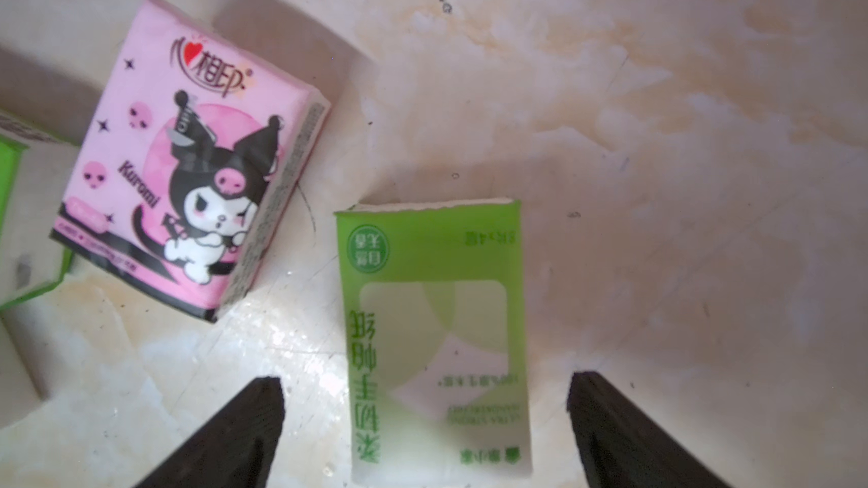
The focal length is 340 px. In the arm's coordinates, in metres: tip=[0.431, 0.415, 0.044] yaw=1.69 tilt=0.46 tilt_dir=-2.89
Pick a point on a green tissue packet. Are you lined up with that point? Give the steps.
Green tissue packet: pixel (438, 310)
Going straight down, the gripper lands at: (421, 404)
Error right in the picture ≈ 0.004 m
Error up in the picture ≈ 0.026 m
Picture right, in the arm's axes = (cos(yaw), sin(yaw)) = (cos(1.69), sin(1.69)) = (-0.119, 0.993)
Picture up, in the arm's axes = (-sin(yaw), cos(yaw)) = (-0.993, -0.119)
Move = error right × picture right + error up × picture up = 0.004 × (-0.119, 0.993) + 0.026 × (-0.993, -0.119) = (-0.026, 0.001) m
Target = tip + move = (0.431, 0.415) + (-0.026, 0.001) = (0.405, 0.416) m
Distance to move = √((-0.026)² + 0.001²) = 0.026 m
Lined up (within 0.02 m)? 0.026 ≥ 0.02, so no
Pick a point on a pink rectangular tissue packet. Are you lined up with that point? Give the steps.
Pink rectangular tissue packet: pixel (184, 161)
Going straight down, the gripper lands at: (421, 404)
Error right in the picture ≈ -0.066 m
Error up in the picture ≈ 0.061 m
Picture right, in the arm's axes = (cos(yaw), sin(yaw)) = (cos(1.69), sin(1.69)) = (-0.119, 0.993)
Picture up, in the arm's axes = (-sin(yaw), cos(yaw)) = (-0.993, -0.119)
Move = error right × picture right + error up × picture up = -0.066 × (-0.119, 0.993) + 0.061 × (-0.993, -0.119) = (-0.053, -0.073) m
Target = tip + move = (0.431, 0.415) + (-0.053, -0.073) = (0.378, 0.342) m
Distance to move = √((-0.053)² + (-0.073)²) = 0.090 m
Lined up (within 0.02 m)? 0.090 ≥ 0.02, so no
